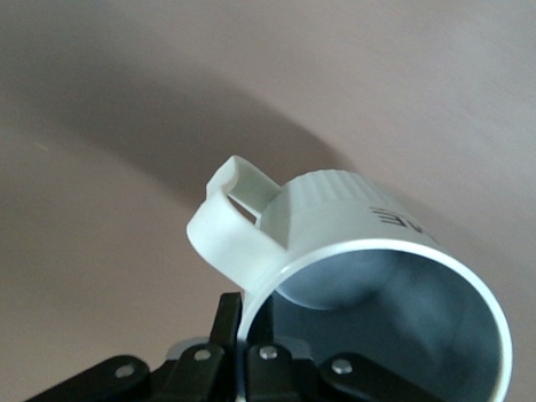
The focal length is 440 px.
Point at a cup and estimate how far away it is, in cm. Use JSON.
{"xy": [348, 276], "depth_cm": 19.8}
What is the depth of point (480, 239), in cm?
27.3
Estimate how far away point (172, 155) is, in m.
0.283
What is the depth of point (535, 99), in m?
0.252
